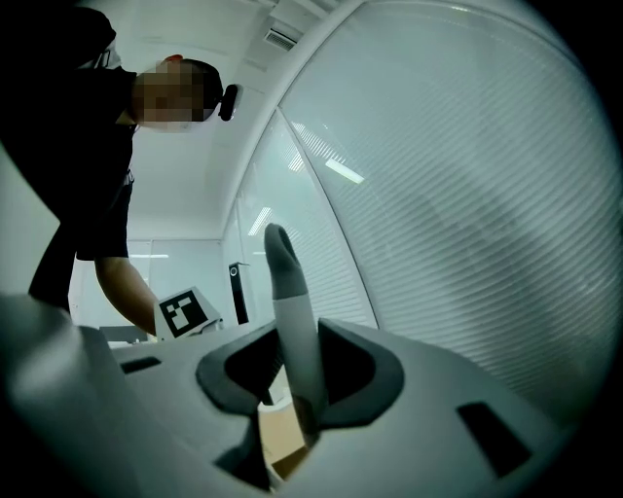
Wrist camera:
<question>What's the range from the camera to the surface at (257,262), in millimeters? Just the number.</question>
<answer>1157</answer>
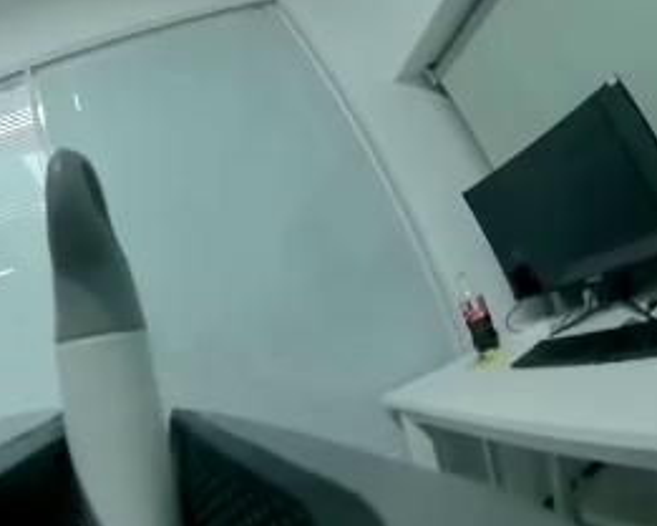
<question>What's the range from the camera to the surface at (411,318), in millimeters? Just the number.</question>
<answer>1308</answer>
